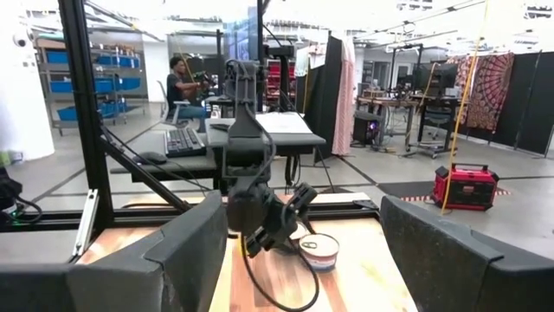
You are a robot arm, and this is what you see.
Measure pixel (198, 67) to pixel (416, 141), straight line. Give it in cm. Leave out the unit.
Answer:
403
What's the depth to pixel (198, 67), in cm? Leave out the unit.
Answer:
425
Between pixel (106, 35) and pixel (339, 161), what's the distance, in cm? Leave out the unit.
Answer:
456
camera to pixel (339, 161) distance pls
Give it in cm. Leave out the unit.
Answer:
427
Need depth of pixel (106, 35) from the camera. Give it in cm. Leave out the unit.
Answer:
486
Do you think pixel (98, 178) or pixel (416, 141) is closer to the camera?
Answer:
pixel (98, 178)
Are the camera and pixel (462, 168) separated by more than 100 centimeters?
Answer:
Yes.
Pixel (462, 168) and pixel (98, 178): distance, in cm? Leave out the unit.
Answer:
317
